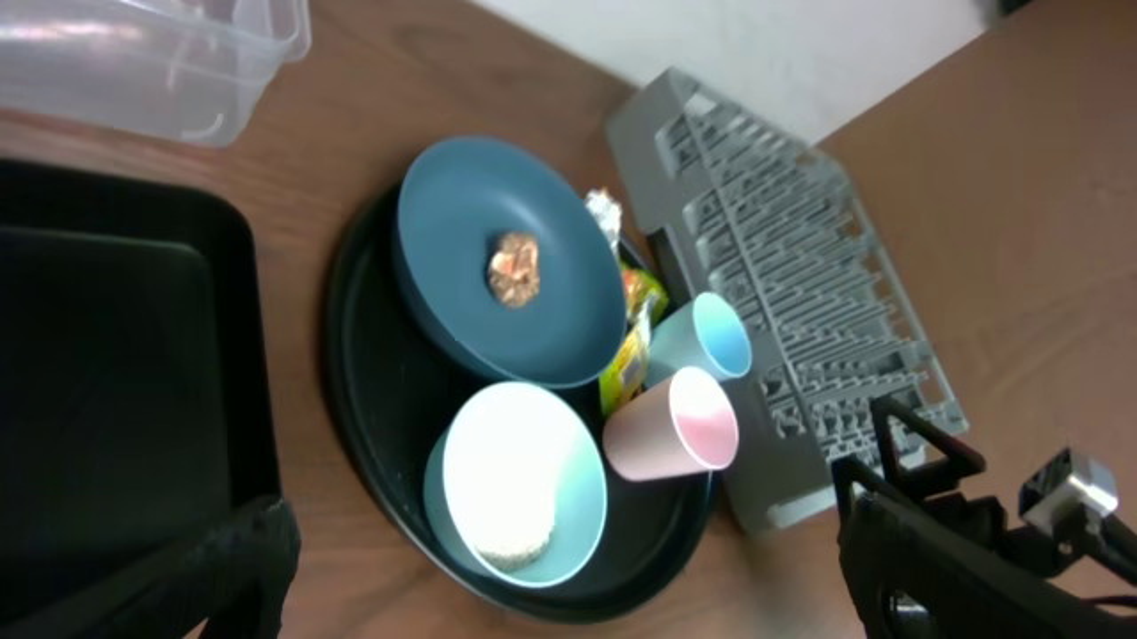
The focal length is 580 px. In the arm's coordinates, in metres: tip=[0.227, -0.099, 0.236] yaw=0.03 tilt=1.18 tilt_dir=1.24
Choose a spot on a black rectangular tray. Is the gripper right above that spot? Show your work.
Black rectangular tray: pixel (139, 449)
Spot straight below the gripper: (201, 627)
Offset right in the picture ≈ -0.048 m
Offset up in the picture ≈ 0.068 m
Picture right, in the arm's axes = (cos(yaw), sin(yaw)) = (cos(0.03), sin(0.03)) = (1.000, 0.030)
Picture up, in the arm's axes = (-sin(yaw), cos(yaw)) = (-0.030, 1.000)
Move = offset right × picture right + offset up × picture up = -0.048 × (1.000, 0.030) + 0.068 × (-0.030, 1.000) = (-0.050, 0.067) m
Target = tip + move = (0.227, -0.099) + (-0.050, 0.067) = (0.177, -0.032) m
Length of the move = √((-0.050)² + 0.067²) = 0.084 m
Lined up (within 0.02 m)? 0.084 ≥ 0.02, so no
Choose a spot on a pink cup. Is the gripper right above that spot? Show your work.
Pink cup: pixel (672, 432)
Spot straight below the gripper: (201, 627)
Offset right in the picture ≈ 0.226 m
Offset up in the picture ≈ 0.128 m
Picture right, in the arm's axes = (cos(yaw), sin(yaw)) = (cos(0.03), sin(0.03)) = (1.000, 0.030)
Picture up, in the arm's axes = (-sin(yaw), cos(yaw)) = (-0.030, 1.000)
Move = offset right × picture right + offset up × picture up = 0.226 × (1.000, 0.030) + 0.128 × (-0.030, 1.000) = (0.222, 0.135) m
Target = tip + move = (0.227, -0.099) + (0.222, 0.135) = (0.449, 0.036) m
Length of the move = √(0.222² + 0.135²) = 0.260 m
Lined up (within 0.02 m)? 0.260 ≥ 0.02, so no
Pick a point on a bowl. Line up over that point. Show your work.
Bowl: pixel (516, 446)
Spot straight below the gripper: (201, 627)
Offset right in the picture ≈ 0.152 m
Offset up in the picture ≈ 0.121 m
Picture right, in the arm's axes = (cos(yaw), sin(yaw)) = (cos(0.03), sin(0.03)) = (1.000, 0.030)
Picture up, in the arm's axes = (-sin(yaw), cos(yaw)) = (-0.030, 1.000)
Move = offset right × picture right + offset up × picture up = 0.152 × (1.000, 0.030) + 0.121 × (-0.030, 1.000) = (0.148, 0.126) m
Target = tip + move = (0.227, -0.099) + (0.148, 0.126) = (0.375, 0.027) m
Length of the move = √(0.148² + 0.126²) = 0.194 m
Lined up to begin with (within 0.02 m)? 0.194 ≥ 0.02, so no
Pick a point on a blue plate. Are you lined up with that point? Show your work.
Blue plate: pixel (484, 192)
Spot straight below the gripper: (201, 627)
Offset right in the picture ≈ 0.097 m
Offset up in the picture ≈ 0.316 m
Picture right, in the arm's axes = (cos(yaw), sin(yaw)) = (cos(0.03), sin(0.03)) = (1.000, 0.030)
Picture up, in the arm's axes = (-sin(yaw), cos(yaw)) = (-0.030, 1.000)
Move = offset right × picture right + offset up × picture up = 0.097 × (1.000, 0.030) + 0.316 × (-0.030, 1.000) = (0.088, 0.319) m
Target = tip + move = (0.227, -0.099) + (0.088, 0.319) = (0.315, 0.220) m
Length of the move = √(0.088² + 0.319²) = 0.331 m
Lined up (within 0.02 m)? 0.331 ≥ 0.02, so no
